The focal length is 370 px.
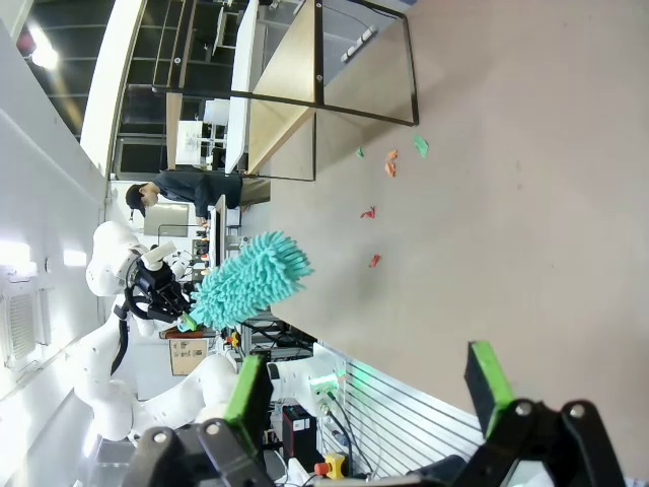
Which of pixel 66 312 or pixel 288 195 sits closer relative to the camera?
pixel 288 195

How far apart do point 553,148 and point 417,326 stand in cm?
30.4

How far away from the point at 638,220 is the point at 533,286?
0.130 m

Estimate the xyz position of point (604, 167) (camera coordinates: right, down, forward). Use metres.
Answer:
(0.243, -0.072, 0.243)

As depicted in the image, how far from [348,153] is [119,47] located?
19.564 feet

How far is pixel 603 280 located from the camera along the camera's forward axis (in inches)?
9.73

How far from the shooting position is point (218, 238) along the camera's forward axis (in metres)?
2.389

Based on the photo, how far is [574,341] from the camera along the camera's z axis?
0.890ft

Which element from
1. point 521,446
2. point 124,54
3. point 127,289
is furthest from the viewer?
point 124,54

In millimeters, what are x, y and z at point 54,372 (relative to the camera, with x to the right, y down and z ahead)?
(-2905, 1312, 2956)

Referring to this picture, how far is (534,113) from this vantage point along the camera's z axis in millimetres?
311

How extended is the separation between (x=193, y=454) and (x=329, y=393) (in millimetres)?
979

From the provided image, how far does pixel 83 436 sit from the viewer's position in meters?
3.550

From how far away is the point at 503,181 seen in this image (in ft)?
1.172

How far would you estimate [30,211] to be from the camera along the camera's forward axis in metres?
2.592

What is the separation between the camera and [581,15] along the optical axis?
233 mm

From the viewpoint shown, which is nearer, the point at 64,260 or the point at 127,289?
the point at 127,289

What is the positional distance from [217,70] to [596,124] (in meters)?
5.526

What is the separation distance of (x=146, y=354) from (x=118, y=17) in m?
5.748

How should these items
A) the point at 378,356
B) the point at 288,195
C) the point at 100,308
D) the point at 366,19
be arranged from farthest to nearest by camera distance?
the point at 100,308, the point at 366,19, the point at 288,195, the point at 378,356

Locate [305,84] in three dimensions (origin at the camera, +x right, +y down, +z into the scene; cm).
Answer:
(-2.7, -22.5, 45.7)

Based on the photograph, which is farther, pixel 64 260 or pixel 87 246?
pixel 87 246

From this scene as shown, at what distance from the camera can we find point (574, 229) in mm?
277
